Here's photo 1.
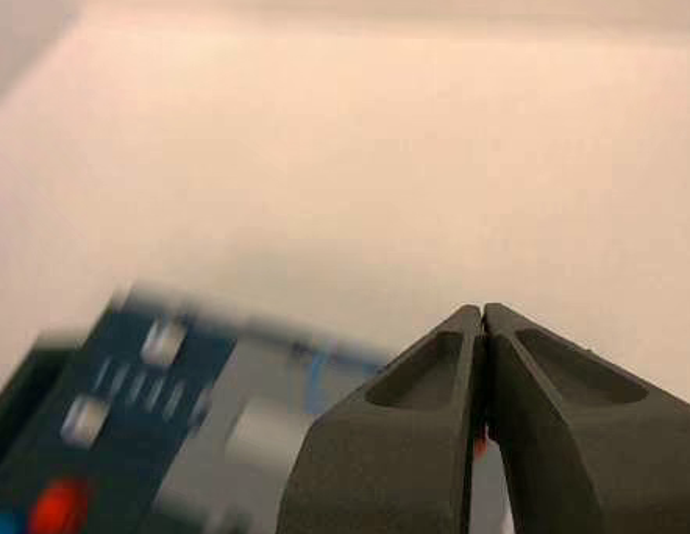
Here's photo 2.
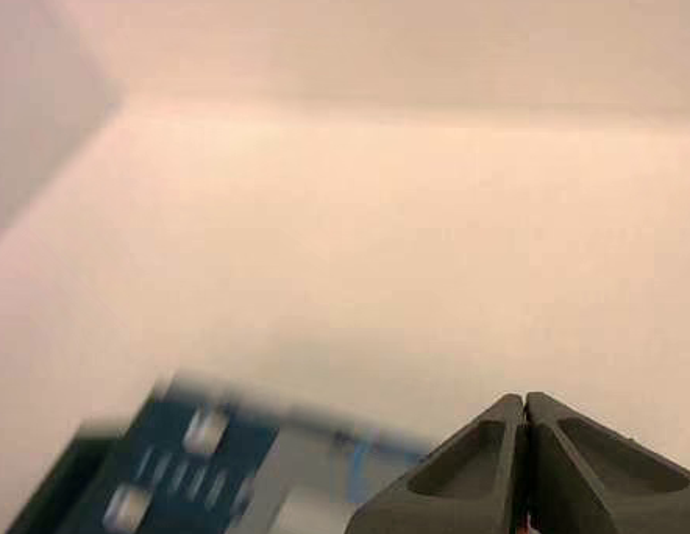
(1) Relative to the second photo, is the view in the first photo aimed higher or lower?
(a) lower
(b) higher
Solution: (a) lower
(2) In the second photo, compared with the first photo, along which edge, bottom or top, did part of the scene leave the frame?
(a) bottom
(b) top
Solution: (a) bottom
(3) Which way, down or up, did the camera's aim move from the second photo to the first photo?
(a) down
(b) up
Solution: (a) down
